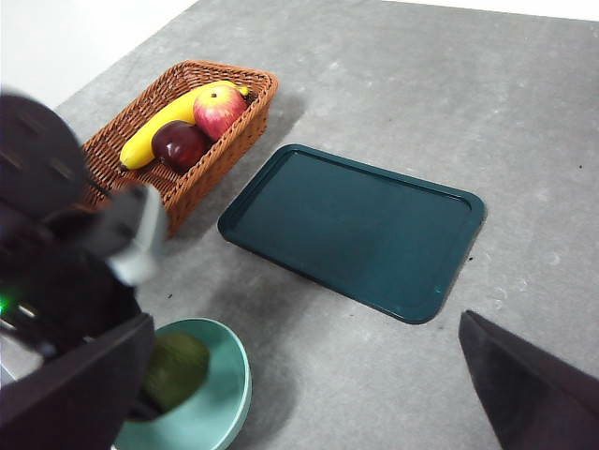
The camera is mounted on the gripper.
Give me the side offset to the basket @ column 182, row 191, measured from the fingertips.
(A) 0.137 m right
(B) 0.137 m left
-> (B)
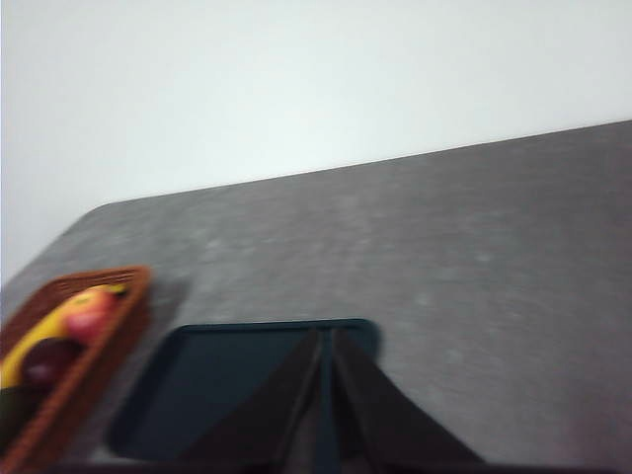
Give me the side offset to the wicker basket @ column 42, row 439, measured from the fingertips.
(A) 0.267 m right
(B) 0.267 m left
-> (B)
